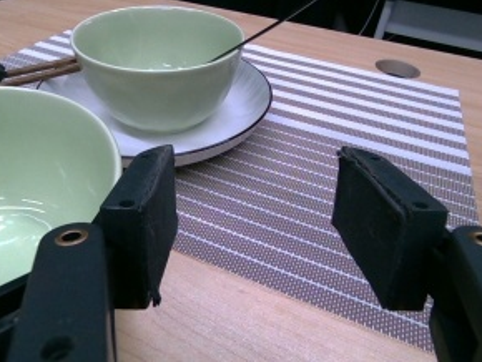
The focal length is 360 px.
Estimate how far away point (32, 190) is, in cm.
17.1
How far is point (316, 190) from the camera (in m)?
0.246
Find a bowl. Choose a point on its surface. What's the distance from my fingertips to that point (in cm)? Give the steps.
Where the fingertips would meet: at (255, 184), depth ≈ 11.2 cm
Bowl: at (145, 48), depth ≈ 30.8 cm
Forward = object depth − fingertip depth = 30.8 − 11.2 = 19.6 cm
Right of the fingertips ≈ -7.8 cm
Down from the fingertips ≈ -10.4 cm
Straight-line distance = √(forward² + right² + down²) = √(19.6² + (-7.8)² + (-10.4)²) = 23.5 cm
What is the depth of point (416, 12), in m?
1.583
